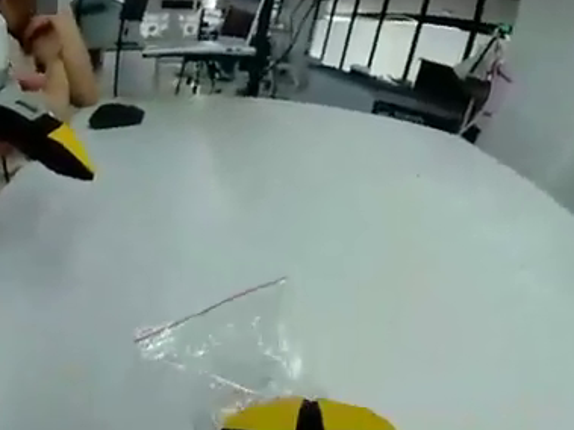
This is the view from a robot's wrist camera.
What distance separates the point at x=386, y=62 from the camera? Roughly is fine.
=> Approx. 401 cm
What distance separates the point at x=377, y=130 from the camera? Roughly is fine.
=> Approx. 77 cm
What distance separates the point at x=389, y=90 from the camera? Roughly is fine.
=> Approx. 227 cm
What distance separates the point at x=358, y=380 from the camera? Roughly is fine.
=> Approx. 16 cm
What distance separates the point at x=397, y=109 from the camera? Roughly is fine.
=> Approx. 235 cm
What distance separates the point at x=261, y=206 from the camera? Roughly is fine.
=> Approx. 32 cm
